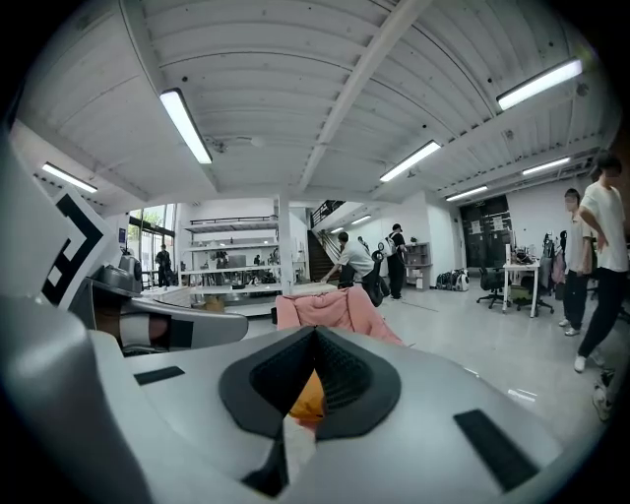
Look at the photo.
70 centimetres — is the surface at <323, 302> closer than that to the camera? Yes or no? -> no
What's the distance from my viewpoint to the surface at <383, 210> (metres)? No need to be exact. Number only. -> 4.66
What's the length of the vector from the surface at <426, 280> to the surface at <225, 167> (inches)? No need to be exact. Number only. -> 210
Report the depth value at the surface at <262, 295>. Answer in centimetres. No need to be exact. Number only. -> 324
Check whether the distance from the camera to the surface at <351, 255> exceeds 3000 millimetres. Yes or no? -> no
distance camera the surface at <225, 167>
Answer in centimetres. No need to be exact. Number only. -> 226
